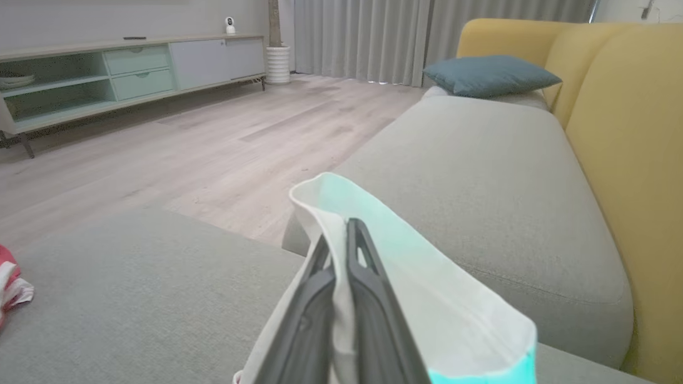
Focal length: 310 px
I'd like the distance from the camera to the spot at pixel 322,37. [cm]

376 centimeters.

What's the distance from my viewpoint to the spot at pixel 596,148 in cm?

78 centimeters.

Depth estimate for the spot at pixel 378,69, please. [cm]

360 centimeters.

